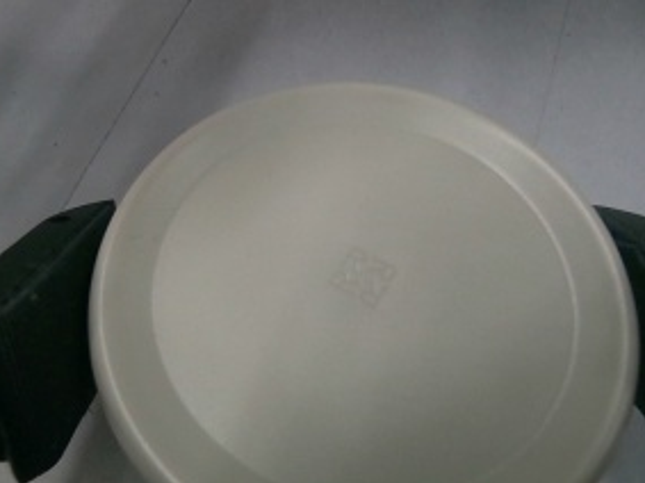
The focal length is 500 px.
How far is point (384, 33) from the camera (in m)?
0.144
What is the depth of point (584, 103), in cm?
13.4
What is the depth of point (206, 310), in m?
0.073
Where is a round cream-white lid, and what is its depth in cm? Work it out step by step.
Position in the image: (363, 313)
Endpoints: (92, 315), (632, 315)
Apparent size = 632 - 92 = 540 px
Actual size: about 7.8 cm
Distance from the camera = focal length * actual size / apparent size = 500 * 7.8 / 540 = 7.2 cm
